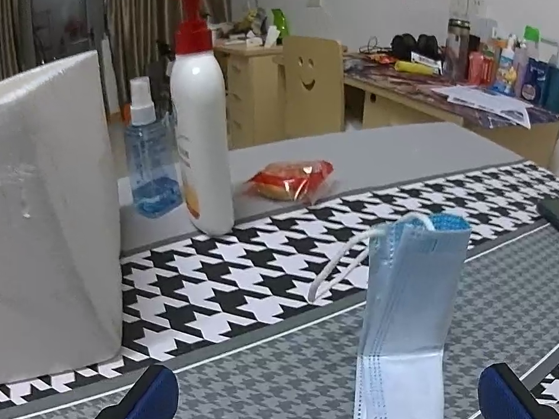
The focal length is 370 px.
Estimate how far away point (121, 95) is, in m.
2.816
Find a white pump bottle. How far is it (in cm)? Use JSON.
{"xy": [202, 126], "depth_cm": 23.4}
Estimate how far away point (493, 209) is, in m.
0.354
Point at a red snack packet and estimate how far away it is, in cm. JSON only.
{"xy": [291, 179], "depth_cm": 33.1}
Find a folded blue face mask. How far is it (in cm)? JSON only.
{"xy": [404, 352], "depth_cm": 19.5}
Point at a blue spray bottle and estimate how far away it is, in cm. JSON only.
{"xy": [149, 156], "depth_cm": 28.5}
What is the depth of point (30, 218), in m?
0.119
